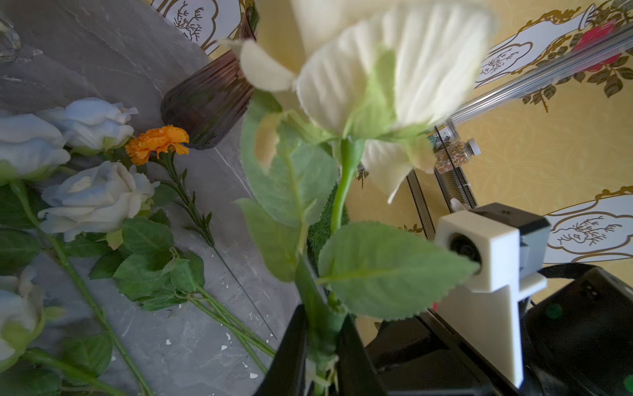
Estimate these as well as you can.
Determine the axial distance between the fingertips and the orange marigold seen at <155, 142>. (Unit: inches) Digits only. 8.7
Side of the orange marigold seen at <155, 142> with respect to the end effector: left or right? left
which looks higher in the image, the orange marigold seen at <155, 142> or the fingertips the orange marigold seen at <155, 142>
